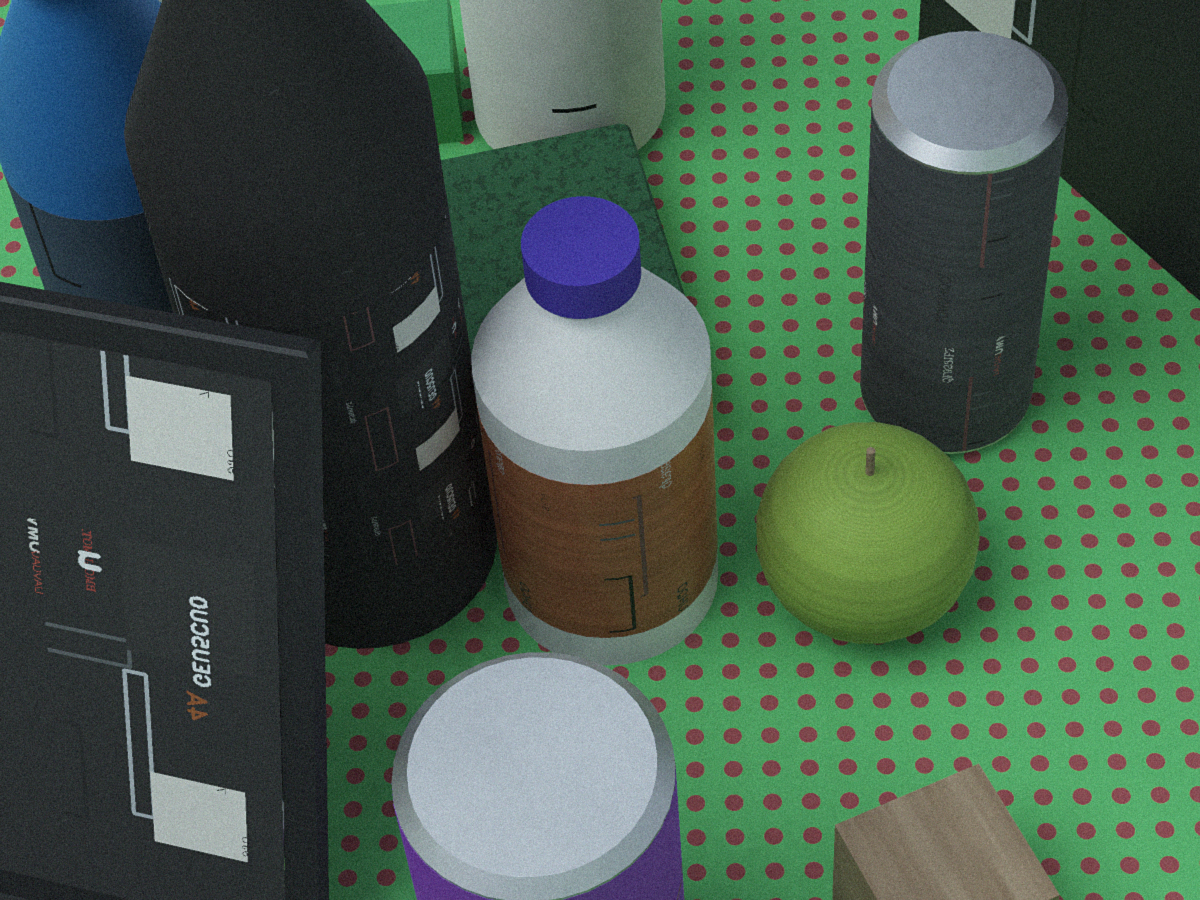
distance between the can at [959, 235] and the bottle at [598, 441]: 4.7 inches.
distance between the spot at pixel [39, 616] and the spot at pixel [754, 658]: 8.4 inches.
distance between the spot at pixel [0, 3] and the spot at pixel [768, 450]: 13.5 inches.
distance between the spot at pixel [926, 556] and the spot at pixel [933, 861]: 3.6 inches.
